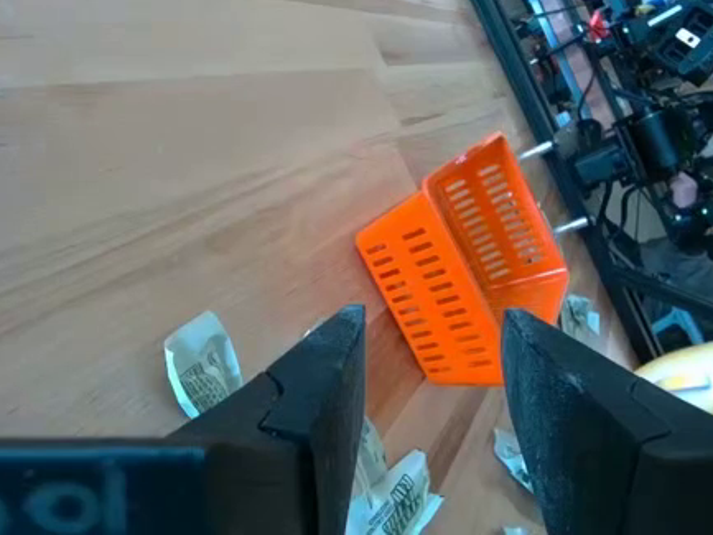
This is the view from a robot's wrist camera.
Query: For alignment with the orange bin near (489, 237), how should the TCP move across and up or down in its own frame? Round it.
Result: The gripper should go 6 centimetres right and 7 centimetres down.
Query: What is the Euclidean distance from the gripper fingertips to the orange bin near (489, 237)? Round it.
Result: 28 centimetres, roughly.
